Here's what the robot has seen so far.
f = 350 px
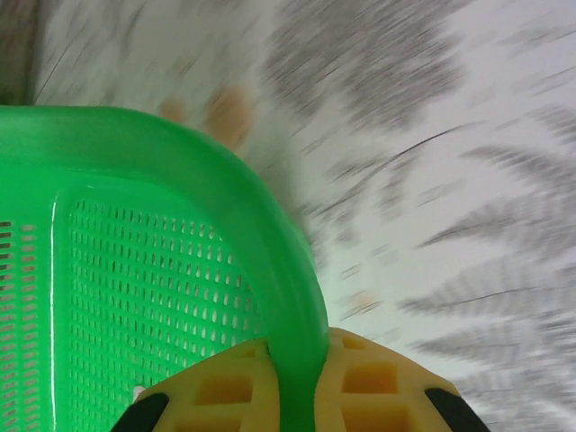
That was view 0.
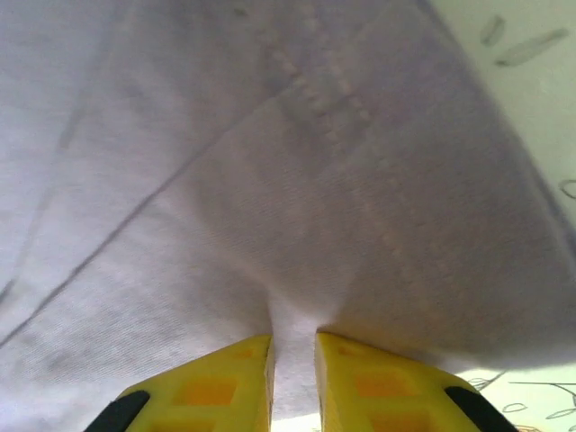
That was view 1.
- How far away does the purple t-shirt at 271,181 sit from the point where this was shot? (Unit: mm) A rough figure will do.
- 76 mm.
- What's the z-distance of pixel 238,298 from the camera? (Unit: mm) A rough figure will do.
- 99 mm.
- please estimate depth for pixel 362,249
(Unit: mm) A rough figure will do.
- 81 mm.
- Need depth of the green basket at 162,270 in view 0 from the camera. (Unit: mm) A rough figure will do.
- 173 mm.
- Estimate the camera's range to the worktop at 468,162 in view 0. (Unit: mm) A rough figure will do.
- 144 mm.
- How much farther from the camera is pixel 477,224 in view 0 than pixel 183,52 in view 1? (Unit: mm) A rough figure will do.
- 81 mm.
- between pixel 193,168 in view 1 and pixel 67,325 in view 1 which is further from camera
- Pixel 67,325 in view 1.
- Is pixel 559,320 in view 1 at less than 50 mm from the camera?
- No.
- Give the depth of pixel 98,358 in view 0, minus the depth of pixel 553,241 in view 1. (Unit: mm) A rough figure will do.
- 133 mm.
